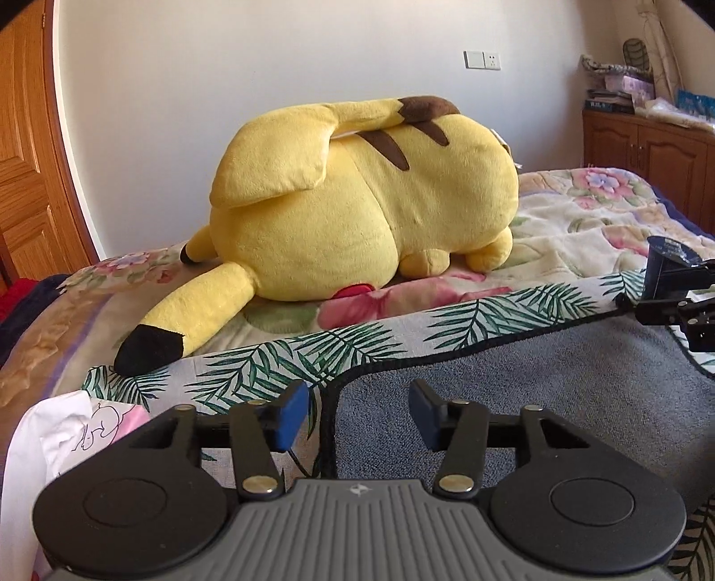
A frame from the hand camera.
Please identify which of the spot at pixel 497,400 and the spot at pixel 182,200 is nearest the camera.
spot at pixel 497,400
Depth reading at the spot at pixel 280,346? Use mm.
266
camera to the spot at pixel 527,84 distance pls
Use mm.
1093
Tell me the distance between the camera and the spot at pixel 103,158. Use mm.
1021
